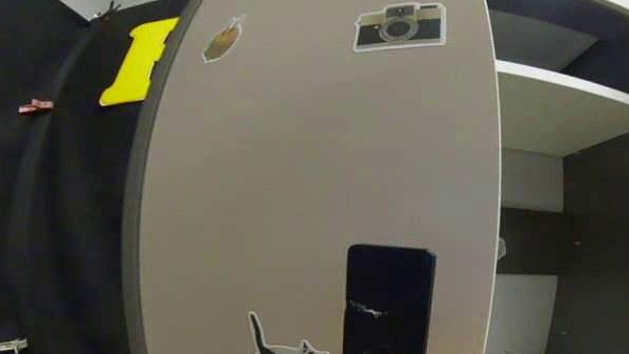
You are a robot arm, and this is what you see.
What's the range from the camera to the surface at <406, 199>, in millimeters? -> 139
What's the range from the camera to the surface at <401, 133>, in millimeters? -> 148
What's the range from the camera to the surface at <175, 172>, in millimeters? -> 188
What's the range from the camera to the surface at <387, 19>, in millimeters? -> 169
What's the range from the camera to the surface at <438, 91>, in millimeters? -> 149
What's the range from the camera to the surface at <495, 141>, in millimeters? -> 133
